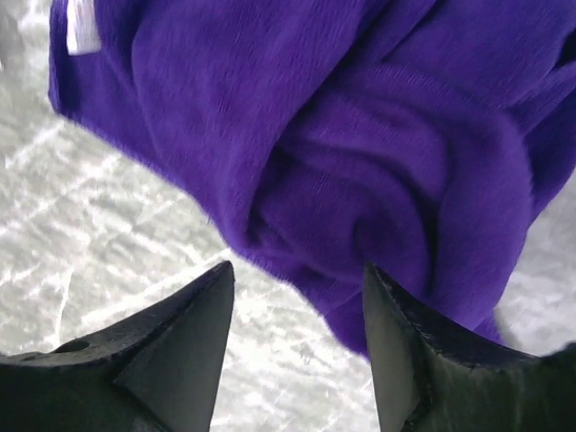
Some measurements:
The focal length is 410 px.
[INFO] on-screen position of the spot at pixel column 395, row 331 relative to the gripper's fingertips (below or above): Below.
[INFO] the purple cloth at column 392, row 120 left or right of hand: Right.
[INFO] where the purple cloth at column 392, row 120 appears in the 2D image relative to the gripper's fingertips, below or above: Above.
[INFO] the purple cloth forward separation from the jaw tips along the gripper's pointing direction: 3 cm.
